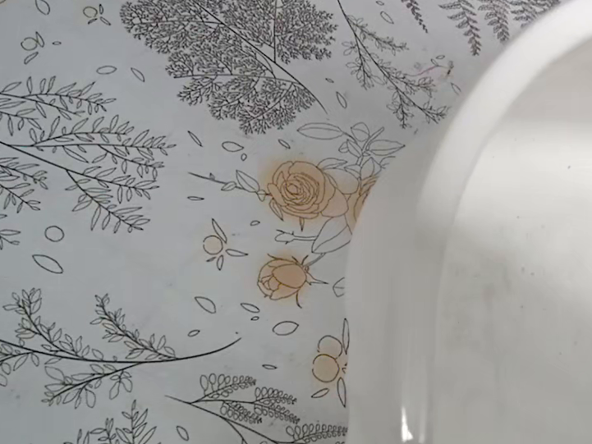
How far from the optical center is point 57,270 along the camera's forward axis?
0.691ft

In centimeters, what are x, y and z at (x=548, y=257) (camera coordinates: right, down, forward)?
(6.9, 0.9, 14.1)

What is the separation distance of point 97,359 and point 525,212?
0.146m

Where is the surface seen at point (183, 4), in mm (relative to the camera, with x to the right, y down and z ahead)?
(-46, -89, 269)

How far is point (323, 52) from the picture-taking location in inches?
10.62

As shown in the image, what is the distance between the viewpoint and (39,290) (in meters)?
0.207

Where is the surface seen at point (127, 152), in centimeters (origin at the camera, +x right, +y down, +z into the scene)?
(-6.2, -2.4, 23.4)

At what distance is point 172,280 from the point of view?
0.700ft

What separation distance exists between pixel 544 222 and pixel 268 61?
0.158 metres

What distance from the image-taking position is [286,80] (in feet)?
0.851

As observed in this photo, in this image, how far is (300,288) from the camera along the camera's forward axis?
217 mm

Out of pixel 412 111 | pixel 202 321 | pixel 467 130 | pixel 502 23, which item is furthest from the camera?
pixel 502 23

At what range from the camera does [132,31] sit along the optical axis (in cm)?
25.9

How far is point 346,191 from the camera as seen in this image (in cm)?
23.9

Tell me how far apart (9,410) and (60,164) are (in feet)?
0.277

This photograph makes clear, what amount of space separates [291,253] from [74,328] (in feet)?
0.259

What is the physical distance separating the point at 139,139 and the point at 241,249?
5.8cm

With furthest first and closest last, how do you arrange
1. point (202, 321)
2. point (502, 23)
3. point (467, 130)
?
1. point (502, 23)
2. point (202, 321)
3. point (467, 130)

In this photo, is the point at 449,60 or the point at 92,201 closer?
the point at 92,201

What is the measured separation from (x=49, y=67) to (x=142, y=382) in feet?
0.412

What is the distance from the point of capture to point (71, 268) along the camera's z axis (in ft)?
0.694

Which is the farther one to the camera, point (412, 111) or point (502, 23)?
point (502, 23)

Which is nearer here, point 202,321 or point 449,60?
point 202,321
